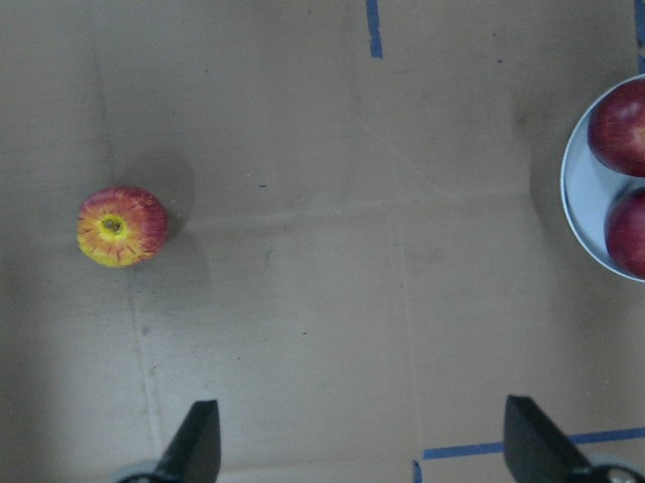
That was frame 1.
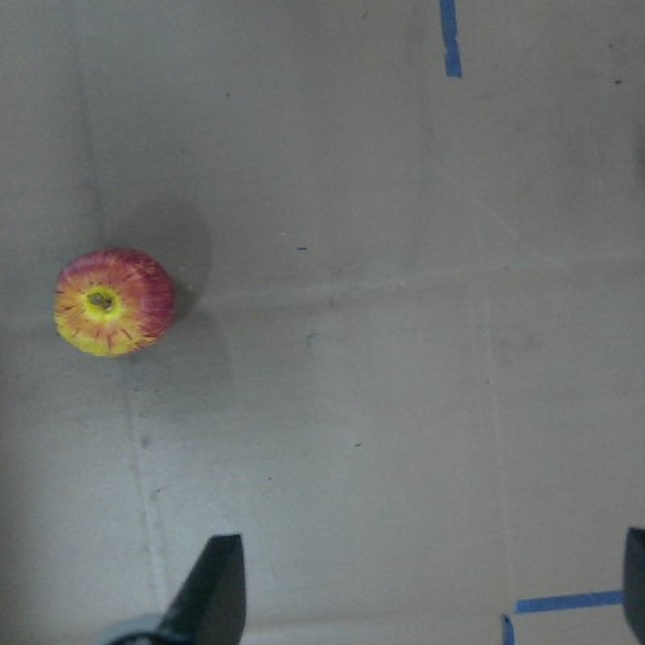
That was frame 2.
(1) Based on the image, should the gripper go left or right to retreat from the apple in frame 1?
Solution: Right
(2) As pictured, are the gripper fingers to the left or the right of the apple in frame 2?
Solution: Right
